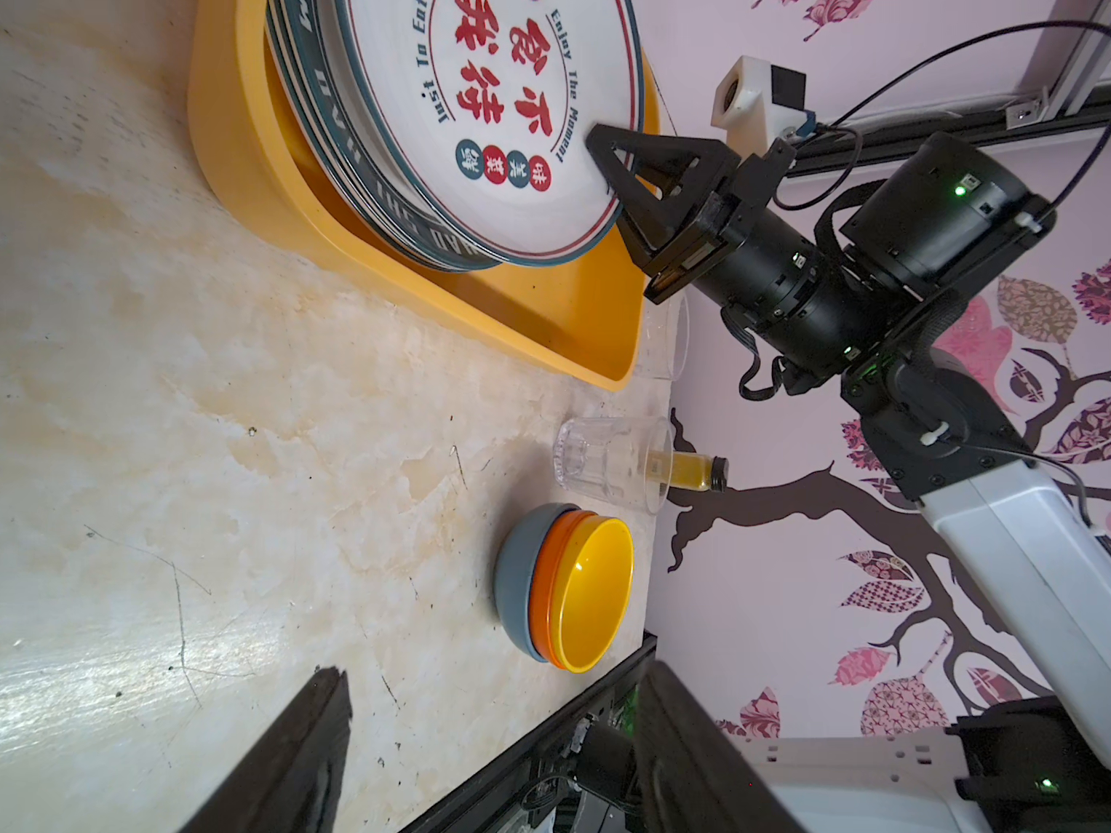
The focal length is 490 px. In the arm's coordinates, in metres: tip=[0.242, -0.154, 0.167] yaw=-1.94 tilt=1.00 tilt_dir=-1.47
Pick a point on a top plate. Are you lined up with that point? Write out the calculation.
Top plate: at (506, 77)
Going straight down, the gripper lands at: (141, 543)
Gap right in the image ≈ 0.157 m
Gap up in the image ≈ 0.209 m
Image right, in the arm's axes = (cos(yaw), sin(yaw)) = (cos(-1.94), sin(-1.94)) = (-0.361, -0.933)
Image up, in the arm's axes = (-sin(yaw), cos(yaw)) = (0.933, -0.361)
Move = gap right × image right + gap up × image up = 0.157 × (-0.361, -0.933) + 0.209 × (0.933, -0.361) = (0.138, -0.222) m
Goal = tip + move = (0.242, -0.154) + (0.138, -0.222) = (0.380, -0.376) m
Length of the move = √(0.138² + (-0.222)²) = 0.261 m
Lined up (within 0.02 m)? 0.261 ≥ 0.02, so no
